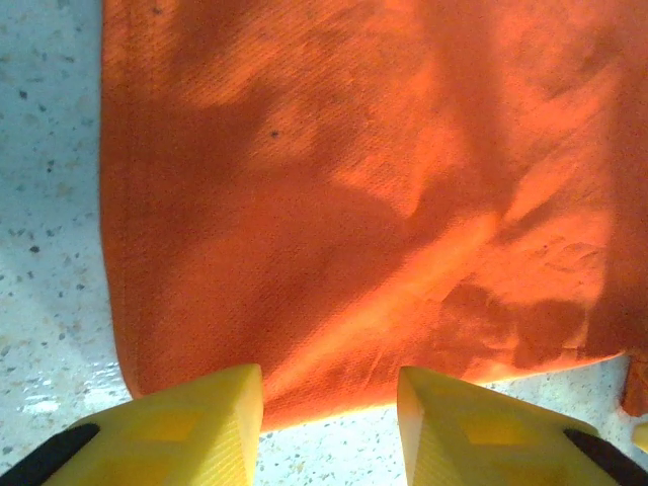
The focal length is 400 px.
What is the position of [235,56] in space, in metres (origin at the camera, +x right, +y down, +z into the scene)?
(-0.030, -0.063, 0.132)

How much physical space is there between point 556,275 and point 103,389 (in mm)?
244

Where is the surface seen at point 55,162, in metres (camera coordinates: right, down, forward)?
(-0.082, -0.024, 0.118)

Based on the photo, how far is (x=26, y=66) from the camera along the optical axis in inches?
4.36

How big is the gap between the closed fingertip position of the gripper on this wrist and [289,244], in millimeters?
73

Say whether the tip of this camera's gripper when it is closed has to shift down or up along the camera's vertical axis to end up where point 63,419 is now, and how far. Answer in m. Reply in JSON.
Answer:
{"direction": "down", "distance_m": 0.027}

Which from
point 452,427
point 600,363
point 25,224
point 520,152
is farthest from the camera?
point 600,363

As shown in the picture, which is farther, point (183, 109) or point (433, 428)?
point (183, 109)

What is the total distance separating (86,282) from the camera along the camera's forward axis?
129mm

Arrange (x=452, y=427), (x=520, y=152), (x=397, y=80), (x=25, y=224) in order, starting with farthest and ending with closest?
(x=520, y=152) > (x=397, y=80) > (x=25, y=224) > (x=452, y=427)

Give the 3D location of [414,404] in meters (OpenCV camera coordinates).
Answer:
(0.018, 0.032, 0.077)

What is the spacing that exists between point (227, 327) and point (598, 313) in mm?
253

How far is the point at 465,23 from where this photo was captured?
17.1 centimetres

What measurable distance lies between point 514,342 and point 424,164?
0.124 meters

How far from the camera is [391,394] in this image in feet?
0.623

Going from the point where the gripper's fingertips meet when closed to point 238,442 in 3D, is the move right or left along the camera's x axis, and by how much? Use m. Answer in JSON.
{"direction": "left", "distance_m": 0.017}

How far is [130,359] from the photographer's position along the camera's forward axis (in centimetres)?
13.8

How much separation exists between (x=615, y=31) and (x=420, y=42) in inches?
5.27

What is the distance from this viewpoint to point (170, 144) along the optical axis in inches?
5.11

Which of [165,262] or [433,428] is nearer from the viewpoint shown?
[433,428]

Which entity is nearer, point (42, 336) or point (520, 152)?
point (42, 336)

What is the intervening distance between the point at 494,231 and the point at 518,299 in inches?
1.95

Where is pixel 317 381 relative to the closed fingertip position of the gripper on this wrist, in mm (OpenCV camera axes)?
(-4, 26, 77)

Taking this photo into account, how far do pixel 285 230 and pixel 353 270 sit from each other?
0.123ft

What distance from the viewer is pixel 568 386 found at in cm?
27.5

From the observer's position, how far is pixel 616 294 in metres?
0.272

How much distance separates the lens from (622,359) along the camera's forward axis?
30.1 centimetres
